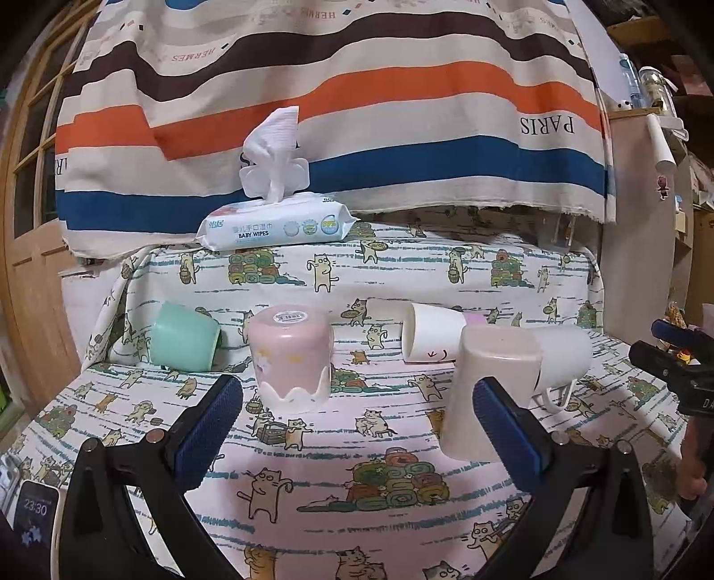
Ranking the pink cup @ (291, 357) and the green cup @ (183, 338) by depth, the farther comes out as the green cup.
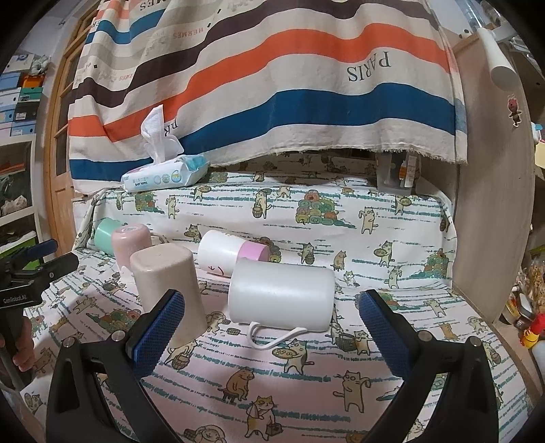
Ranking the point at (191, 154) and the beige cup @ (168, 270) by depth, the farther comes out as the point at (191, 154).
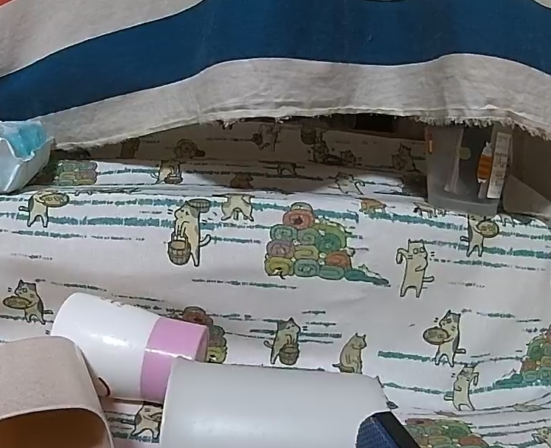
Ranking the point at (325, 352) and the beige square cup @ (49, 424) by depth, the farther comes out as the point at (325, 352).
